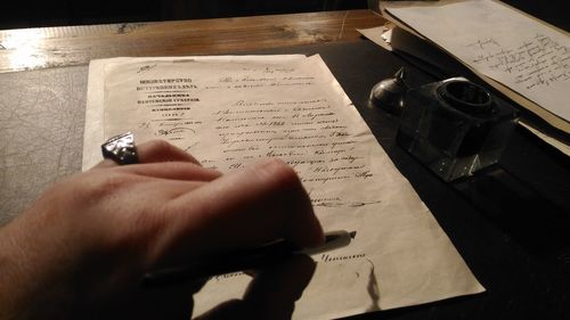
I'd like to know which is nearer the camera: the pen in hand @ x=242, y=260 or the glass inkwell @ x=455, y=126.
pen in hand
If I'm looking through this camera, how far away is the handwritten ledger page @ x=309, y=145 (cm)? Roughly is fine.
47
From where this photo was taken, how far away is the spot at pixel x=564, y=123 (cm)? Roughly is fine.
51
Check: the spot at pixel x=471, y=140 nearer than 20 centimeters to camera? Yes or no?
No.
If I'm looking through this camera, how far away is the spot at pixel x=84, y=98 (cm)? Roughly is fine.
50
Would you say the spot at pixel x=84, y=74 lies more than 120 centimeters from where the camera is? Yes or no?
No.
